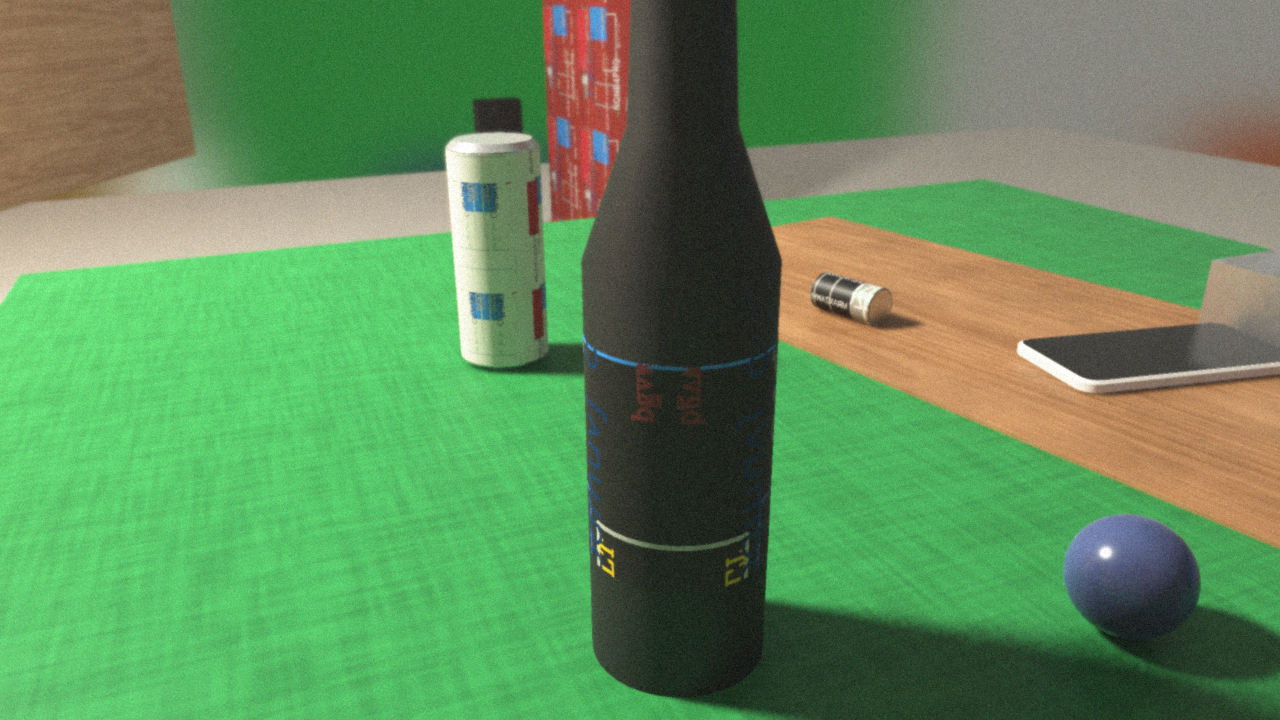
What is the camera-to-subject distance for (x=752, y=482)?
291 mm

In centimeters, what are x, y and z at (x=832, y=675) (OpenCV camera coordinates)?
(6.4, 10.5, 31.9)

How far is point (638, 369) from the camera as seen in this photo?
0.888 feet

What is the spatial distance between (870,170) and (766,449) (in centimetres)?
483.2

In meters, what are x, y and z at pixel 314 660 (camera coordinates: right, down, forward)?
(-0.111, 0.103, 0.327)

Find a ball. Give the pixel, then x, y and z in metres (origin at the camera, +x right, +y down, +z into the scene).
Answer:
(1132, 577), at (0.162, 0.072, 0.315)

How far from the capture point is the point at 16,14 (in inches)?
163.09

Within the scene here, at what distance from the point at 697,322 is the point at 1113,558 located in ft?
0.562

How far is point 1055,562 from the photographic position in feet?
1.247

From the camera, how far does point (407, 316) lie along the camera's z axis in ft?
2.197

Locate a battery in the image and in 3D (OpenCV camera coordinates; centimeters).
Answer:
(851, 298), at (14.1, -4.1, 63.6)

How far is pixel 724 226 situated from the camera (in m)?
0.261

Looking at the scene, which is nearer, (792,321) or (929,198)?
(792,321)

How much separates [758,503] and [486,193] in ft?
0.974

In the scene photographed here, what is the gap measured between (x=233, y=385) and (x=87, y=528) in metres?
0.157

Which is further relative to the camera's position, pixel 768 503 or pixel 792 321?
pixel 792 321

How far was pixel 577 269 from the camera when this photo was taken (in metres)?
0.778

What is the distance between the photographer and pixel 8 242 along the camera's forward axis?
3597mm

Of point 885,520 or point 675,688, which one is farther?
point 885,520
